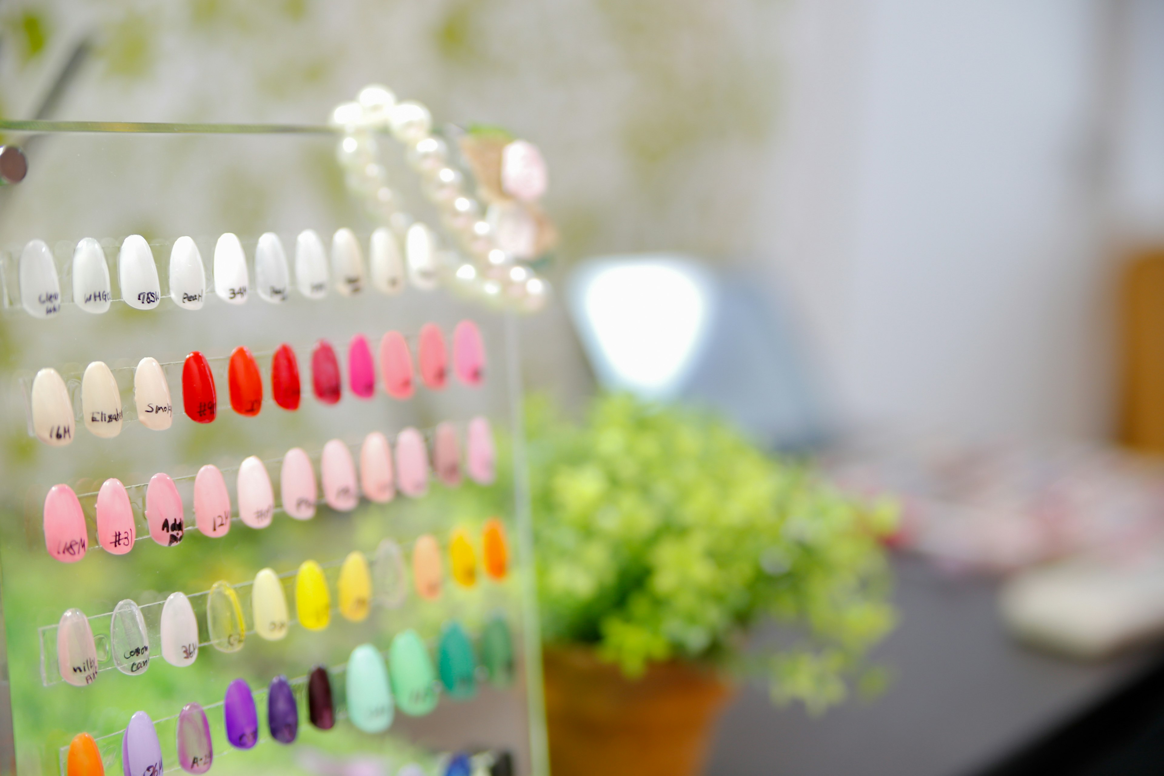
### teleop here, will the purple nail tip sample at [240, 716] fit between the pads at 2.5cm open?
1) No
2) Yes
2)

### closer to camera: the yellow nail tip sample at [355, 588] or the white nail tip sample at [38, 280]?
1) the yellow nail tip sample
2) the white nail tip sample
2)

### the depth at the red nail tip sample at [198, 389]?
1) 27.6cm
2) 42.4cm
2)

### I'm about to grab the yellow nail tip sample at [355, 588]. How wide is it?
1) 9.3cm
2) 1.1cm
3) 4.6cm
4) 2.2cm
2)

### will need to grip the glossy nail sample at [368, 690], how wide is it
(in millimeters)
15mm.

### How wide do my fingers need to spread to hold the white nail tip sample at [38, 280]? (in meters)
0.012m.

